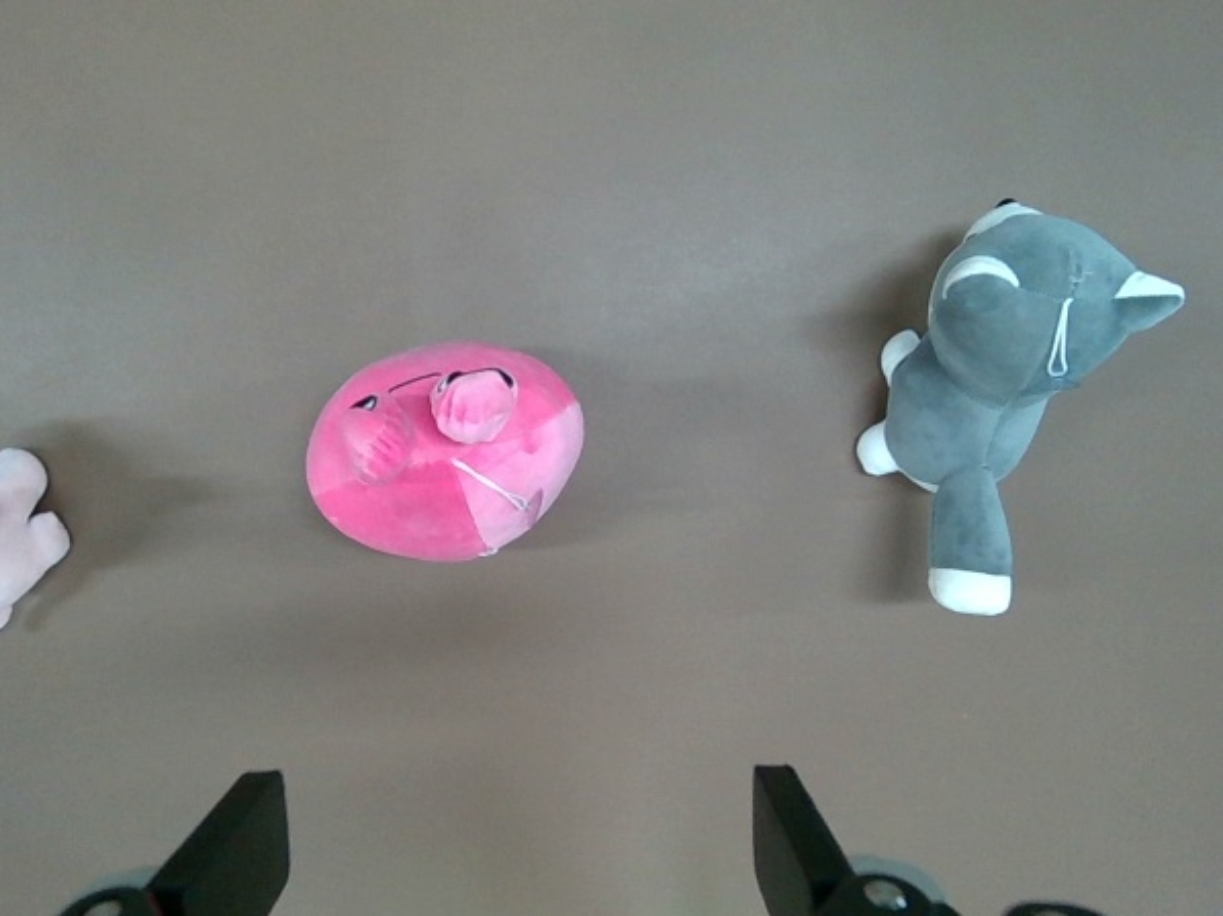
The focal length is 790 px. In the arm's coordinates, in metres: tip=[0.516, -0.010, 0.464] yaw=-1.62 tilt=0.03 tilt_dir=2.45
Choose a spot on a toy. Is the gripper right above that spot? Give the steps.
Toy: at (448, 444)
Spot straight below the gripper: (564, 486)
Gap right in the picture ≈ -0.065 m
Gap up in the picture ≈ 0.046 m
Picture right, in the arm's axes = (cos(yaw), sin(yaw)) = (cos(-1.62), sin(-1.62)) = (-0.049, -0.999)
Picture up, in the arm's axes = (-sin(yaw), cos(yaw)) = (0.999, -0.049)
Move = gap right · picture right + gap up · picture up = -0.065 · (-0.049, -0.999) + 0.046 · (0.999, -0.049) = (0.049, 0.063) m
Target = tip + move = (0.516, -0.010) + (0.049, 0.063) = (0.565, 0.053) m
Distance to move = √(0.049² + 0.063²) = 0.080 m
Lined up (within 0.02 m)? 0.080 ≥ 0.02, so no
